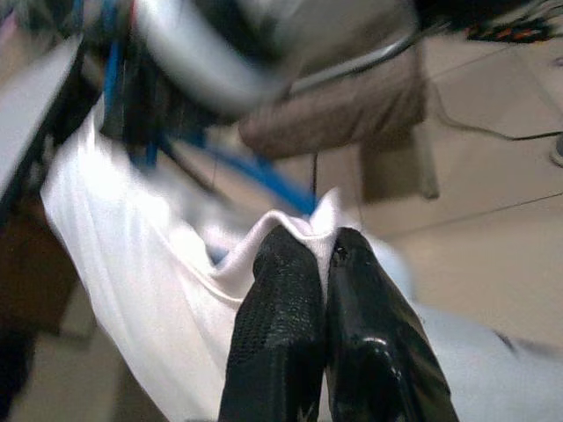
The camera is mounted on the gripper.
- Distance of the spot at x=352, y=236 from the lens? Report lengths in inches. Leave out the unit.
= 3.2
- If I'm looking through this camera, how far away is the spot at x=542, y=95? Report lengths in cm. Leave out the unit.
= 97.4
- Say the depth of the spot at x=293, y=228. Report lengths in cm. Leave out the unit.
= 8.4
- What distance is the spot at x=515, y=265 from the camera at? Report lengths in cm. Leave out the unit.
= 82.5
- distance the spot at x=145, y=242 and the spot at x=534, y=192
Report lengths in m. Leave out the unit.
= 0.967
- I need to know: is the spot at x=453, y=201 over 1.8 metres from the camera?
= no
